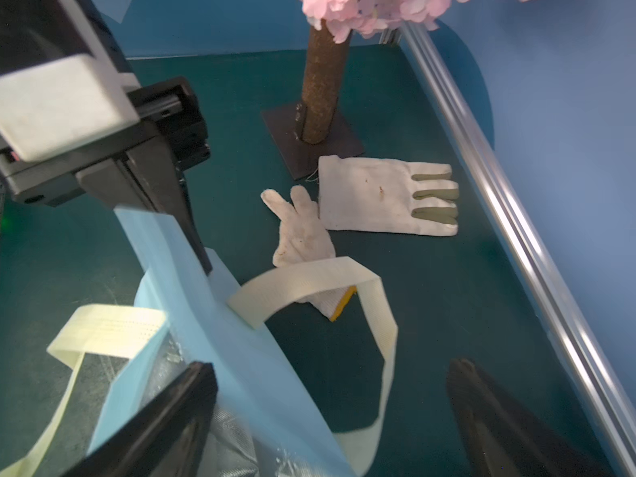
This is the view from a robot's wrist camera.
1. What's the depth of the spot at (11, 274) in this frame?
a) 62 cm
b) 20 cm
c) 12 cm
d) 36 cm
d
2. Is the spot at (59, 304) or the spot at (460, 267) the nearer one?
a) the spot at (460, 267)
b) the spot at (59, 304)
b
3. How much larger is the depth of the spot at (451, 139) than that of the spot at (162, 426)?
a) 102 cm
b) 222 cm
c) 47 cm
c
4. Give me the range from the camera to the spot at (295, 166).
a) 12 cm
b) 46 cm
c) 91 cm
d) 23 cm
b
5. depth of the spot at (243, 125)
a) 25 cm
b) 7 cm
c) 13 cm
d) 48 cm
d
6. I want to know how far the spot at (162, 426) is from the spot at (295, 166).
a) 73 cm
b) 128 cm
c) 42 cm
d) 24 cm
c
